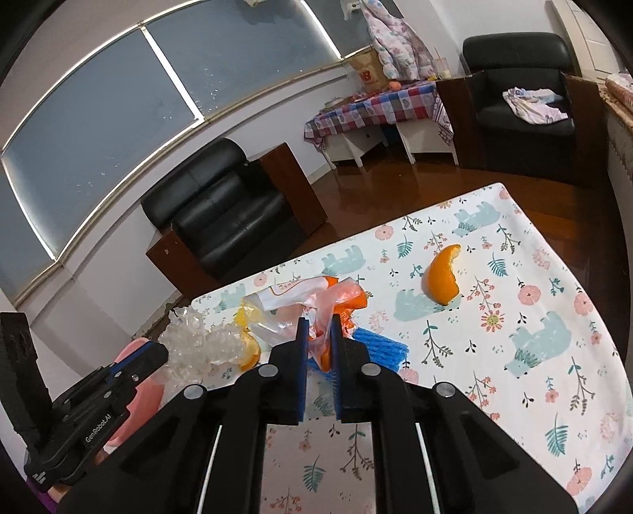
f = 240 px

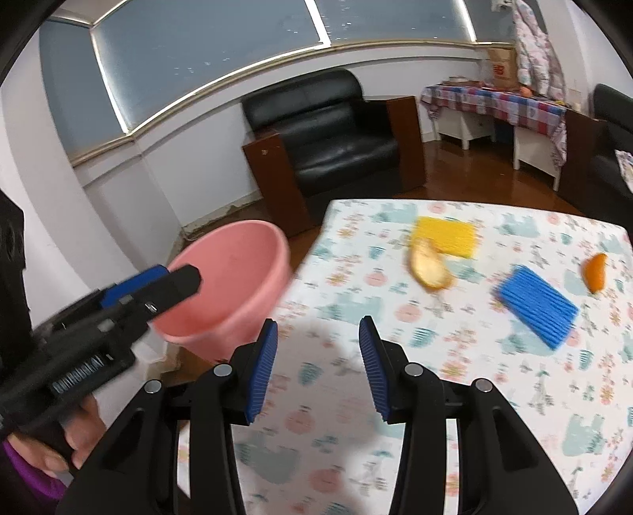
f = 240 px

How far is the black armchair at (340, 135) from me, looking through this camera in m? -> 1.35 meters
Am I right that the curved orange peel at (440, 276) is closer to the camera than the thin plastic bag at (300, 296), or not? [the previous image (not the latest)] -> no
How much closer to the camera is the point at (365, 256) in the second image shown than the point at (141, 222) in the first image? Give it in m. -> 1.14 meters
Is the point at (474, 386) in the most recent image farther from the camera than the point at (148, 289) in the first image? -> no
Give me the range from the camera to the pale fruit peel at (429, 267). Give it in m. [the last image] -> 0.24 meters
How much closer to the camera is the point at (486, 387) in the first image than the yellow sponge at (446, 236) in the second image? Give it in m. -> 0.14 meters
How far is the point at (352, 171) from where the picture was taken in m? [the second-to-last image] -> 1.94 meters
